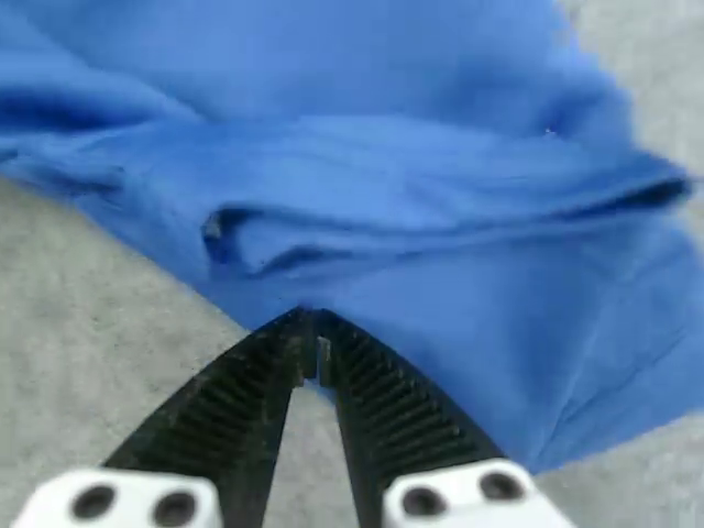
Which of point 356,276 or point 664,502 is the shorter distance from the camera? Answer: point 356,276
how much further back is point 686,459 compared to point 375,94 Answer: around 51 mm
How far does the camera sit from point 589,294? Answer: around 150 mm
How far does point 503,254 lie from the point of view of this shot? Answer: around 147 mm
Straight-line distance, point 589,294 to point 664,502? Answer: around 110 mm
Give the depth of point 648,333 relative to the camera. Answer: around 151 mm
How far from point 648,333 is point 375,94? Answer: around 108 mm
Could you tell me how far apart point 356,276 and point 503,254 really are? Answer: around 43 mm
